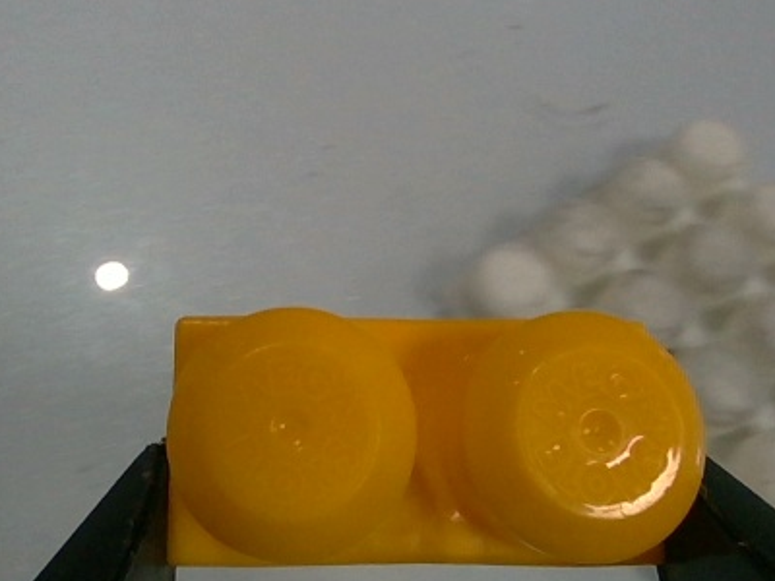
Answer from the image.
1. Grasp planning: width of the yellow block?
2.8 centimeters
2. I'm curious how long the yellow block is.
5.8 centimeters
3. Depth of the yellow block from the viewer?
8.1 centimeters
